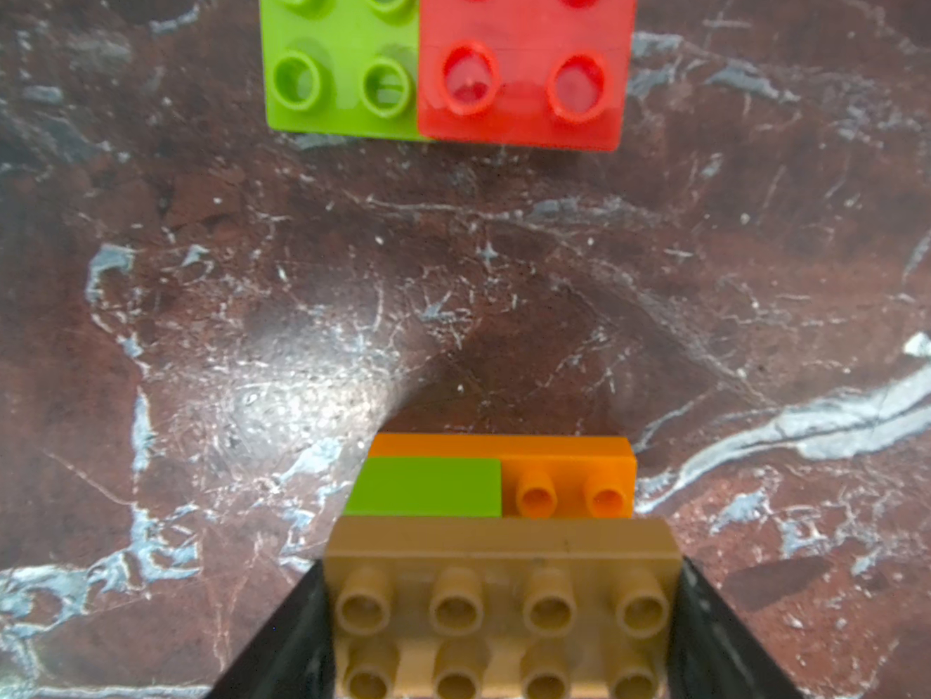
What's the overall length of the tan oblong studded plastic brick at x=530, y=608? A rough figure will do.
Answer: 6 cm
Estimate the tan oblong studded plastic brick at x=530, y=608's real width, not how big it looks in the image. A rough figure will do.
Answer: 3 cm
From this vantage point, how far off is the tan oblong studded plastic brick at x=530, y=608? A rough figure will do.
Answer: 8 cm
